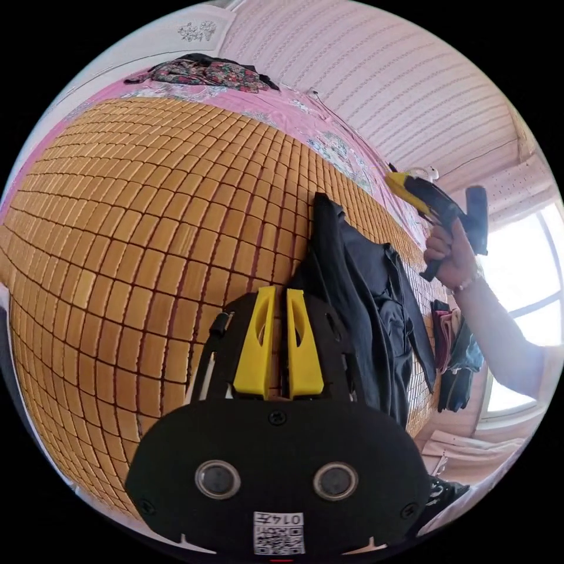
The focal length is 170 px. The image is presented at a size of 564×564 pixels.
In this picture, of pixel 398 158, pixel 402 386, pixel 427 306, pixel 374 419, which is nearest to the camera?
pixel 374 419

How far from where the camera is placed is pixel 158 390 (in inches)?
4.05

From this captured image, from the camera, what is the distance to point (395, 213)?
0.552 m

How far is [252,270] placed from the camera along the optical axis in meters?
0.179

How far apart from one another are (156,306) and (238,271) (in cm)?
8.9

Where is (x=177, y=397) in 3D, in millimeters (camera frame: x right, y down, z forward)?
(-95, 97, 109)

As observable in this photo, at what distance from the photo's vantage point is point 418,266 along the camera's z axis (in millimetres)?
542

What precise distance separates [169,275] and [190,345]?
0.223 feet

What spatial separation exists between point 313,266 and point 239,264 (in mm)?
90

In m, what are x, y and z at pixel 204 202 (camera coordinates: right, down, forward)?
(-0.094, -0.099, 0.165)

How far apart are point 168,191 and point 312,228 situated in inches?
8.07

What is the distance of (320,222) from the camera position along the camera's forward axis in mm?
226

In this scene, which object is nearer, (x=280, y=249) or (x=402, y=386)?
(x=280, y=249)

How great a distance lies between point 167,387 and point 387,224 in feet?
2.024

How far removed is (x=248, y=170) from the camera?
210mm

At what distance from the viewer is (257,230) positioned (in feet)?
0.635

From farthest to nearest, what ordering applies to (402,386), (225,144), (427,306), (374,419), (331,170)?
(427,306), (331,170), (402,386), (225,144), (374,419)

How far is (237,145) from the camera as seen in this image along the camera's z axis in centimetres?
21.5

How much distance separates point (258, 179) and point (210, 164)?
76mm

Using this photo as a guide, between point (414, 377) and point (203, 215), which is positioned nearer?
point (203, 215)

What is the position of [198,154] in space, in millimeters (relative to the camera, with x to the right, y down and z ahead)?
(-126, -196, 175)

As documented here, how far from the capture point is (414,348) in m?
0.363
